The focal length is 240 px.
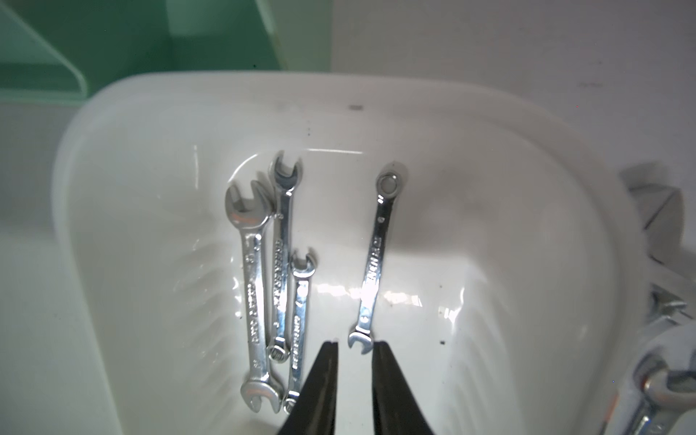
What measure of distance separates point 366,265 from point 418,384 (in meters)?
0.079

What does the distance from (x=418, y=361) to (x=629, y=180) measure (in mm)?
127

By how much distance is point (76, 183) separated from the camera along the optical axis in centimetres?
7.6

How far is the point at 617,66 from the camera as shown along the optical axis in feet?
0.304

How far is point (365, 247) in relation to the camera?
129 mm

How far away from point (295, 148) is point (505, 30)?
98 millimetres

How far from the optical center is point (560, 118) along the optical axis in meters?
0.100

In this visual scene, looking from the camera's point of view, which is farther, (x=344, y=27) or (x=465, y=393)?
(x=465, y=393)

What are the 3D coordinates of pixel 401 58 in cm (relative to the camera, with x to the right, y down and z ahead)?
(2.3, -6.3, 10.4)

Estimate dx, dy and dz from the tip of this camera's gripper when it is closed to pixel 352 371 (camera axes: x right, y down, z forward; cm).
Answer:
(0.2, 3.9, 5.7)

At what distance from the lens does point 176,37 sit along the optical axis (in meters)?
0.114

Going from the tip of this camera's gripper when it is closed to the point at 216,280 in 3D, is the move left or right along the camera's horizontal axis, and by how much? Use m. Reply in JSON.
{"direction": "left", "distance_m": 0.079}

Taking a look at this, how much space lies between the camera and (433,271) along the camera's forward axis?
12.7 centimetres

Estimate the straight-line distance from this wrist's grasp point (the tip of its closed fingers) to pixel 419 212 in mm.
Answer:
67

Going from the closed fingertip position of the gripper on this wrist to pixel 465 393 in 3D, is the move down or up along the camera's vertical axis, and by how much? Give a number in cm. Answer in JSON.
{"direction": "down", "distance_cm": 4.6}

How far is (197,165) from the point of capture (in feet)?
0.371

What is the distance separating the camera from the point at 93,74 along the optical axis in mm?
85

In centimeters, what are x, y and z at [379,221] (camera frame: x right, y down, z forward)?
(1.6, 0.2, 12.3)

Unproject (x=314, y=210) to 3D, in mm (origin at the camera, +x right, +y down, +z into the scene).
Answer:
(-18, -3, 128)

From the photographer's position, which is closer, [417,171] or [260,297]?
[417,171]

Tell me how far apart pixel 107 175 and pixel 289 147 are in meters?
0.067

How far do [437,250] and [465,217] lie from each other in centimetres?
2.0

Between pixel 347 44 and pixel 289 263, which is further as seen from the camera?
pixel 289 263

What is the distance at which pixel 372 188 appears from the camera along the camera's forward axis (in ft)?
0.394

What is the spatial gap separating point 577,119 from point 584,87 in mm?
11
